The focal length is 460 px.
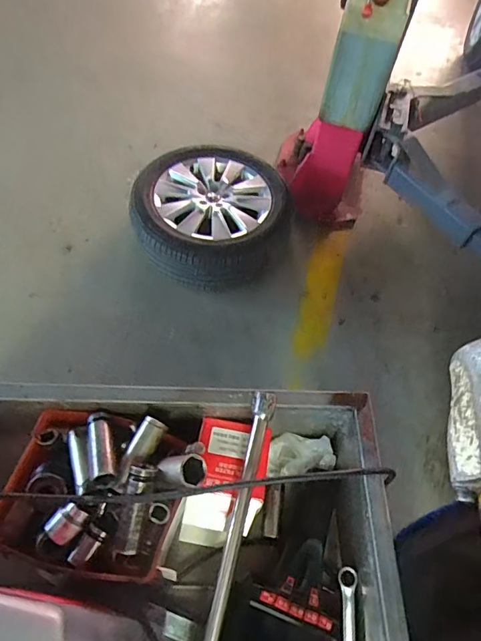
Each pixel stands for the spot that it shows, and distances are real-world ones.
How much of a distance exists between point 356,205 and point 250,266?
0.777 m

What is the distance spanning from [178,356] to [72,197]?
0.864m

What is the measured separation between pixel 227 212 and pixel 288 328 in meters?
0.498

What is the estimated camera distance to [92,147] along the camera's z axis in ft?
6.839

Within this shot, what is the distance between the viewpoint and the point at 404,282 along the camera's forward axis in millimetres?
1958

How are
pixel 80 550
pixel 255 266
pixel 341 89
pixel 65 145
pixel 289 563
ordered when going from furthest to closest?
pixel 65 145 → pixel 255 266 → pixel 341 89 → pixel 289 563 → pixel 80 550

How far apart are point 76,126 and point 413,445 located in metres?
1.876

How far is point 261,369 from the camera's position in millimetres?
1803

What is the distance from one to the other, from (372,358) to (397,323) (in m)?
0.161

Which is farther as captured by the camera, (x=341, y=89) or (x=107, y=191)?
(x=107, y=191)

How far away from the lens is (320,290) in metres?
1.779

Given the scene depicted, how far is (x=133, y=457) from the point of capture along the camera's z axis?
1.541 ft

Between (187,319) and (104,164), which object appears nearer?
(187,319)

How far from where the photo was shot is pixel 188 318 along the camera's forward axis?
5.892 ft

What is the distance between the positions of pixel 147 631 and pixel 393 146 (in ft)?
5.947

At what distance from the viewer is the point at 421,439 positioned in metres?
1.476

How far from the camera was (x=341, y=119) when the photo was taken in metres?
1.571

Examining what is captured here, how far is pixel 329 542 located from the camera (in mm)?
538

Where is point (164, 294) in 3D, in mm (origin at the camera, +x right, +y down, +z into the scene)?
(-300, -102, 1832)

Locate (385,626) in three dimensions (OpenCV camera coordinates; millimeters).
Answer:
(128, 271, 409)

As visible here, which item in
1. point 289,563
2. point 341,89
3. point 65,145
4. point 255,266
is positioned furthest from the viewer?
point 65,145

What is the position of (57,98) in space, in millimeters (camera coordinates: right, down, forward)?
(-785, -951, 1983)

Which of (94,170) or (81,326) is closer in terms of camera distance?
(81,326)
